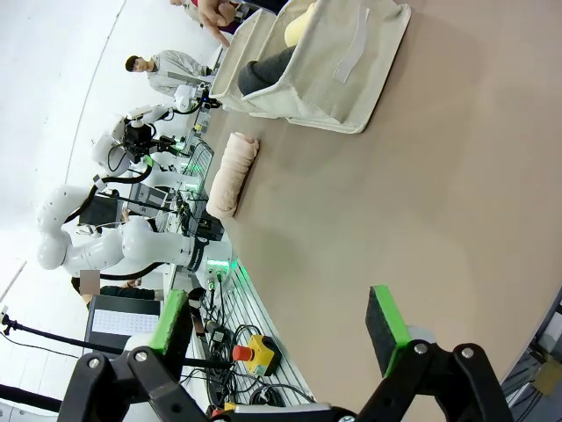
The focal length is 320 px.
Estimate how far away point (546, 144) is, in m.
0.191
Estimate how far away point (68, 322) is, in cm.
312.1
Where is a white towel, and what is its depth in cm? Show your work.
Position in the image: (241, 151)
Opposite edges: (216, 217), (246, 136)
Span in the image = sqrt((246 - 216)**2 + (217 - 136)**2) = 86 px
True span ~ 21.4 cm
Distance = focal length * true span / span in the image = 320 * 21.4 / 86 = 79.6 cm
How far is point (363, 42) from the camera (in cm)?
37.6
